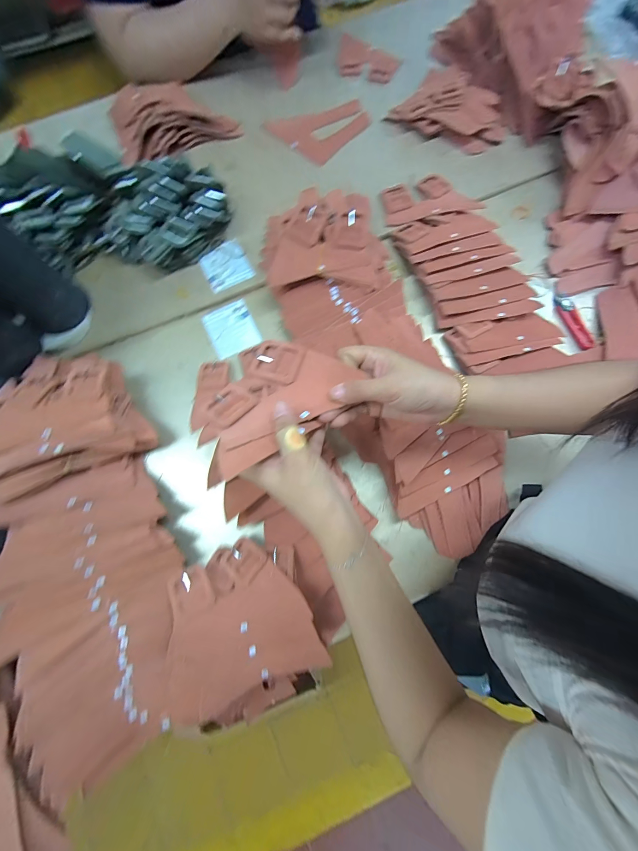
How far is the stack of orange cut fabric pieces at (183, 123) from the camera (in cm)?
56.9
